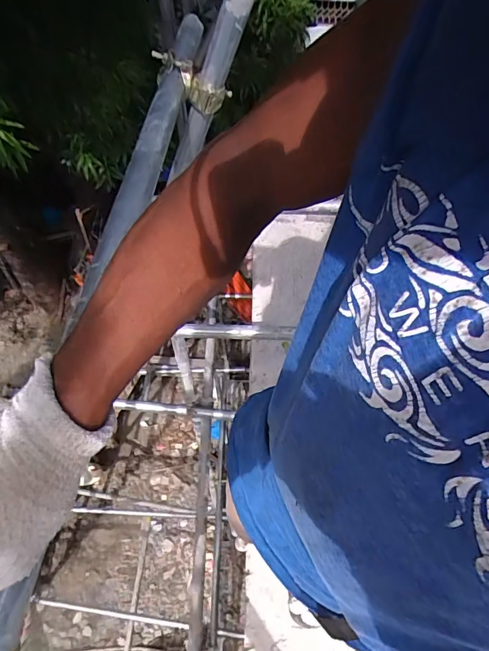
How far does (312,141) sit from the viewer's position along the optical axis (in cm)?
22.8

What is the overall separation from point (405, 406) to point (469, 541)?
2.58 inches

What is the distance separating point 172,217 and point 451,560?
0.242m

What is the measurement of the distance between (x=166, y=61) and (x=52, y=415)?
71.6 centimetres

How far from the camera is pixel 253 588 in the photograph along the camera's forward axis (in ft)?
3.580

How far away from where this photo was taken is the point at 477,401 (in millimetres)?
159

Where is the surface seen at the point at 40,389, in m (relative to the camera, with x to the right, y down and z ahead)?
(-0.122, 0.038, 0.256)

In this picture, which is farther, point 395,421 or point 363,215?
point 363,215

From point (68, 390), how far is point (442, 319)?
209mm

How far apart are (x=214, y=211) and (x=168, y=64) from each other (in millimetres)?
606

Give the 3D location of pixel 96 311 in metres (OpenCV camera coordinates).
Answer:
(-0.095, -0.009, 0.275)

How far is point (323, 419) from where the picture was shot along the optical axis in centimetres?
26.3

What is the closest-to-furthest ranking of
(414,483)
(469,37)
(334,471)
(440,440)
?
(469,37)
(440,440)
(414,483)
(334,471)

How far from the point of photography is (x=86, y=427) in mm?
257

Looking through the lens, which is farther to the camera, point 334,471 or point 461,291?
point 334,471

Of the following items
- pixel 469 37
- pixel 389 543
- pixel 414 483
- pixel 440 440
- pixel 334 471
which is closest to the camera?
pixel 469 37

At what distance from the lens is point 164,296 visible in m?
0.282

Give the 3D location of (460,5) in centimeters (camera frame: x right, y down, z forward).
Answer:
(7.3, -10.8, 14.5)

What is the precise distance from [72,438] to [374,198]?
0.688 feet

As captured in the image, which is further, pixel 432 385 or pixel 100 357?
pixel 100 357

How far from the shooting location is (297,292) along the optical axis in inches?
64.37

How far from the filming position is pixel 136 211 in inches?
22.79

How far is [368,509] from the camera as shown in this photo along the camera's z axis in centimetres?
24.5
